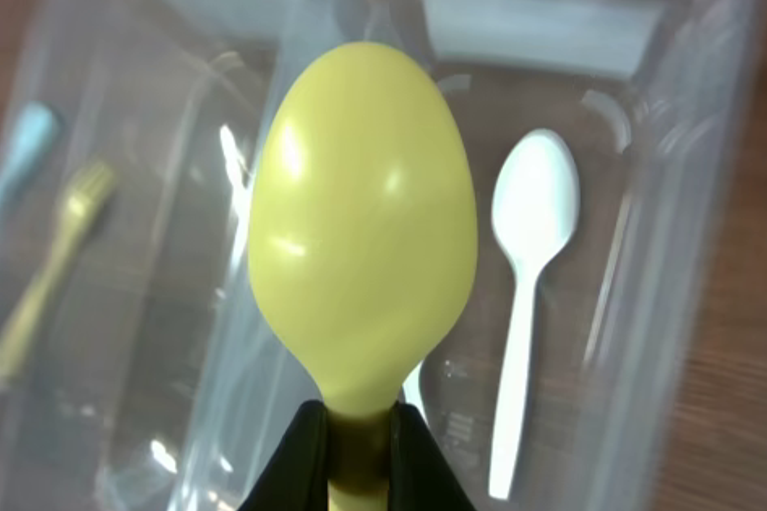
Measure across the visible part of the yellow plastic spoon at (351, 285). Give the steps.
Physical size ≈ 3.7 cm
Edge pixels: (252, 285), (471, 285)
Size in pixels = 471 - 252 = 219 px
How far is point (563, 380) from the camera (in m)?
0.241
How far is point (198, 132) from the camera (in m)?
0.319
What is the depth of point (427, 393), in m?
0.259
